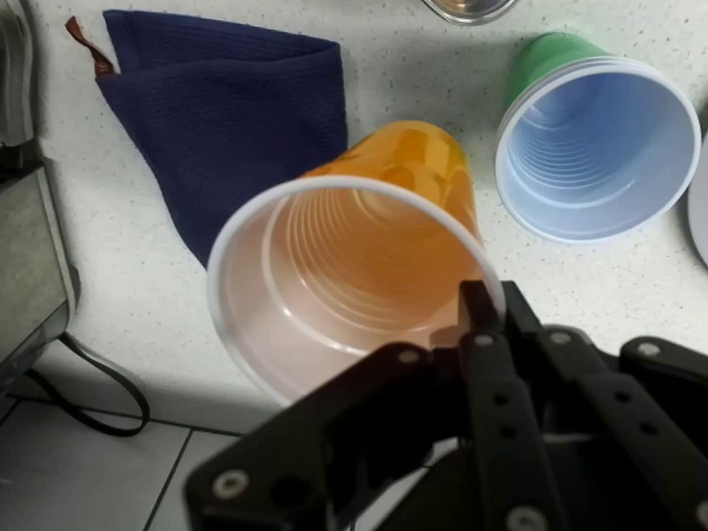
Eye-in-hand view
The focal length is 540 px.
### How far away does the spot at pixel (162, 145) sit from the point where this was shot? Give it in centimeters. No need to be exact. Write numbers in words.
Forty centimetres.

### Looking at this photo, what's the depth of the orange cup at (358, 251)? Give it in centimeters. No need to be exact. Write numbers in words.
Twenty-four centimetres.

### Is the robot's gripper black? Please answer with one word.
Yes

### Length of the straight line joining the spot at pixel (47, 383) and the orange cup at (358, 251)? Give it in centimeters. No need to be exact. Write numbers in words.
Fifty-three centimetres.

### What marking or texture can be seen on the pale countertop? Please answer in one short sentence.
The countertop is marked with small speckles.

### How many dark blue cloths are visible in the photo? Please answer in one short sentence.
There is one dark blue cloth.

